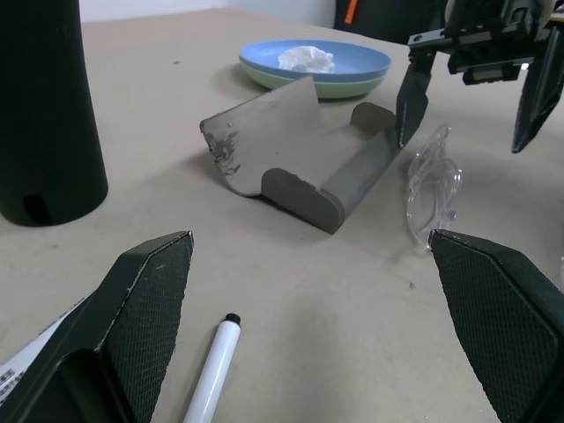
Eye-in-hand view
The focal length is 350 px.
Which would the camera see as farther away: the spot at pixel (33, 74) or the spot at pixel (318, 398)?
The spot at pixel (33, 74) is deeper.
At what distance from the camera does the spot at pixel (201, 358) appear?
Close to 14.1 centimetres.
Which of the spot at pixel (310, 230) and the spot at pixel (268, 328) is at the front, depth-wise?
Closer: the spot at pixel (268, 328)
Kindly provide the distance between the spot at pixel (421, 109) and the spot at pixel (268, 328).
Approximately 19.5 centimetres.
